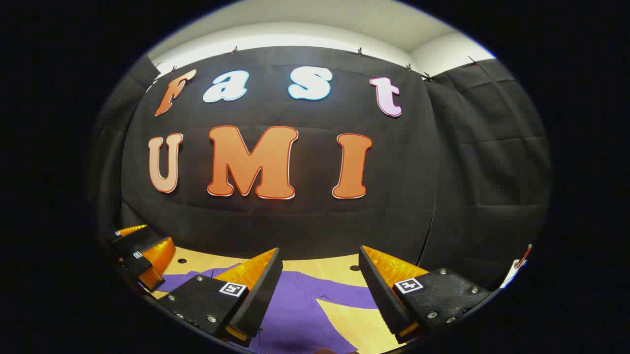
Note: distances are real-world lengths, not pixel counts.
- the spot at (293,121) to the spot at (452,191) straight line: 95.2 cm
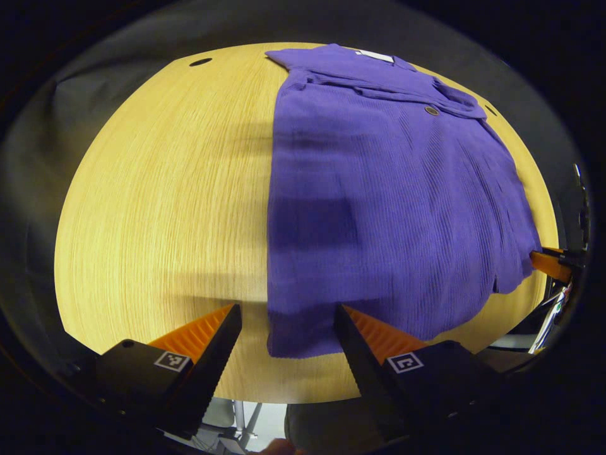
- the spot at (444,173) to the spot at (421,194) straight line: 5.5 cm
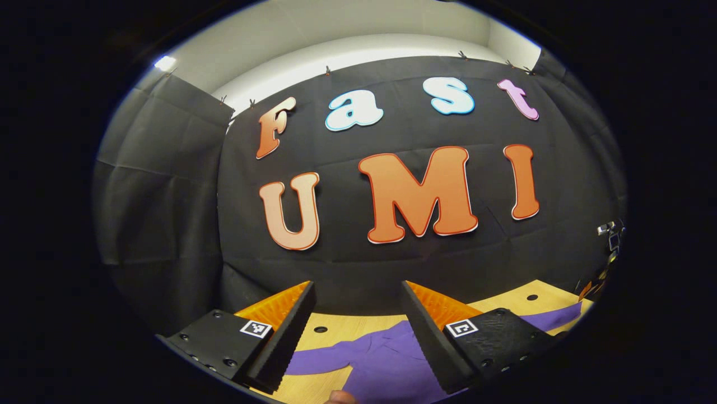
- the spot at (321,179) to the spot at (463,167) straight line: 56.4 cm
